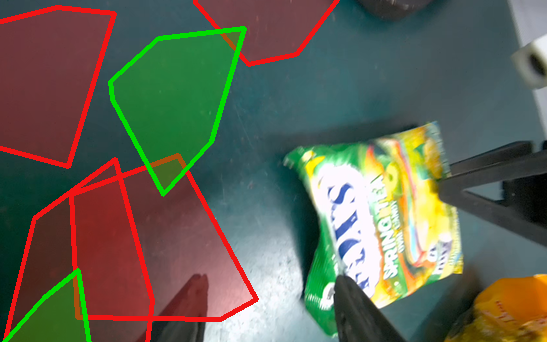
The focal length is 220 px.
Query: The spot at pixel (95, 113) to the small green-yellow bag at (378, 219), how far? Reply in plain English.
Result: The segment joining the spot at pixel (95, 113) and the small green-yellow bag at (378, 219) has a length of 17.6cm.
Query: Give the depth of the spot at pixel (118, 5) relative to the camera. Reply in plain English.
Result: Seen from the camera, the spot at pixel (118, 5) lies at a depth of 11.3cm.
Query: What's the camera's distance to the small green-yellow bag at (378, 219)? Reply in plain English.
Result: The range from the camera to the small green-yellow bag at (378, 219) is 14.9cm.
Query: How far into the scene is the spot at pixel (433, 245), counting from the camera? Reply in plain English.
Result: The spot at pixel (433, 245) has a depth from the camera of 17.0cm.
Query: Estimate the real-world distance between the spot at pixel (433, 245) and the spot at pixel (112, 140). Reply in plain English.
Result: The spot at pixel (112, 140) lies at a distance from the spot at pixel (433, 245) of about 22.6cm.
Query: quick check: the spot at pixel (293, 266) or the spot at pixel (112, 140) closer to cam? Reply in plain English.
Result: In the comparison between the spot at pixel (293, 266) and the spot at pixel (112, 140), the closer to the camera is the spot at pixel (112, 140).
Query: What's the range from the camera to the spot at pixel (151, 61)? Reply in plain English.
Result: Relative to the camera, the spot at pixel (151, 61) sits at a depth of 12.0cm.
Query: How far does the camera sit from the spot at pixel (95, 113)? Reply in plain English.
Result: The distance between the lens and the spot at pixel (95, 113) is 11.1cm.
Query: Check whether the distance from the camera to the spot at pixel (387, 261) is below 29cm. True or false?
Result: True.
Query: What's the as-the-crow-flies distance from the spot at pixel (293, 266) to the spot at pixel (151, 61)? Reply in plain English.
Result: The 3D distance between the spot at pixel (293, 266) and the spot at pixel (151, 61) comes to 15.1cm.
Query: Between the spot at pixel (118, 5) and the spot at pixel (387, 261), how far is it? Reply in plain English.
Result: Between the spot at pixel (387, 261) and the spot at pixel (118, 5), the distance is 21.7cm.
